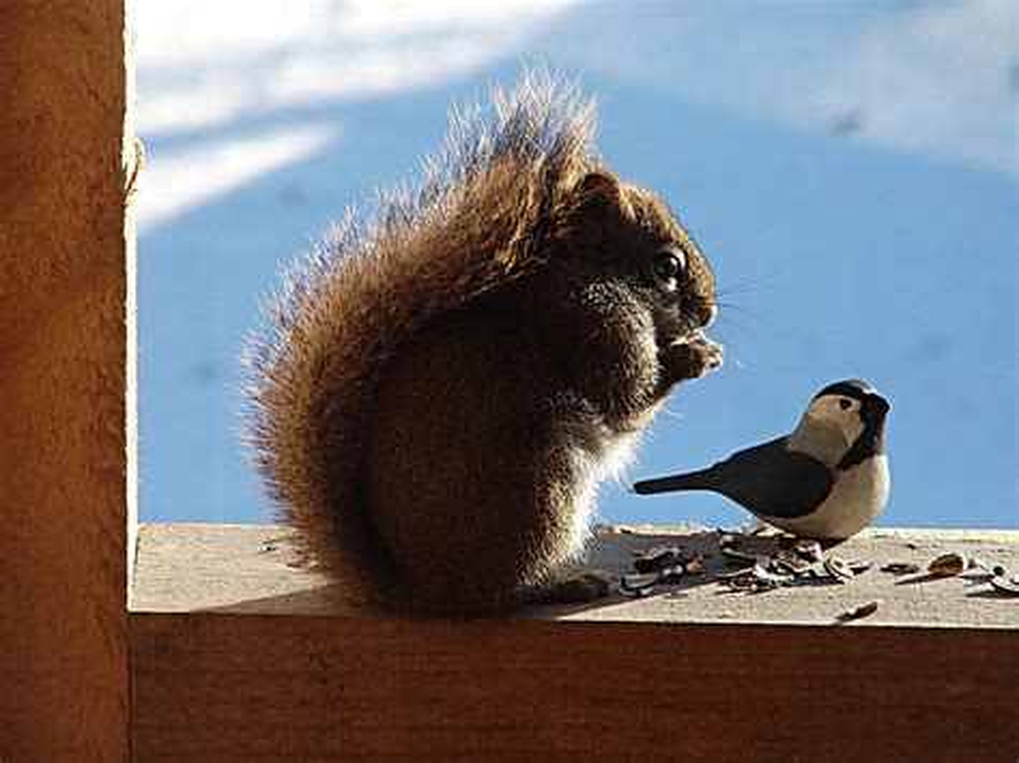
the chickadee at <809, 469> z-depth:
41.6 inches
pixel <781, 476> z-depth:
41.6 inches
pixel <532, 340> z-depth:
38.5 inches
pixel <568, 357> z-depth:
38.6 inches
